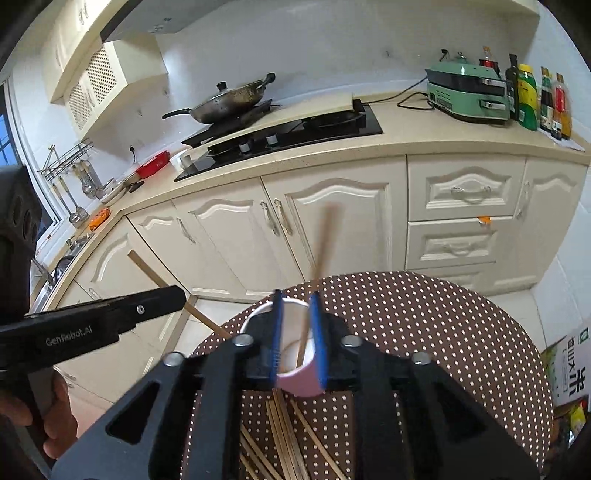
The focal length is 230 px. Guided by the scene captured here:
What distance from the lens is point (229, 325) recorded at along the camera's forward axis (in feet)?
1.094

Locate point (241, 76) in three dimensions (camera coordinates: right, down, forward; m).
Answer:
(-0.254, -0.785, 0.867)

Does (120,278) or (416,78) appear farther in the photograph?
(120,278)

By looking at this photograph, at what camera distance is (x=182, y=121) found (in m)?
1.077

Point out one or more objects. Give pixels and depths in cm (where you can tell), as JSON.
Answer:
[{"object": "mint-green appliance", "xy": [465, 92]}, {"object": "cup", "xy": [296, 380], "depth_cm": 16.5}]

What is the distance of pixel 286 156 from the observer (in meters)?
0.566

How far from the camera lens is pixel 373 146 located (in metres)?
0.476

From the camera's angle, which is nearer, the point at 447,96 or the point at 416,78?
the point at 447,96

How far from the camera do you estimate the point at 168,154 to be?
4.061ft

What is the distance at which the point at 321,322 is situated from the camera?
0.304 feet

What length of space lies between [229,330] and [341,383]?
30.1 cm

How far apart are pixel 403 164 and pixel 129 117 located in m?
1.640

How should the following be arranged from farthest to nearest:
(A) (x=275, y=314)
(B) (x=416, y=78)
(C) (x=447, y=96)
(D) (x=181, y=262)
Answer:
(D) (x=181, y=262), (B) (x=416, y=78), (C) (x=447, y=96), (A) (x=275, y=314)

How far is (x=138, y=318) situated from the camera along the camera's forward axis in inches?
3.88

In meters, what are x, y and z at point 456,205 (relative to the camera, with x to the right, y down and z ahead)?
(0.462, -0.098, 0.525)

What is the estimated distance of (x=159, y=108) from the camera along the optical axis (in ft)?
3.346

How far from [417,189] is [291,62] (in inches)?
30.98

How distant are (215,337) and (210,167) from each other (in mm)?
578
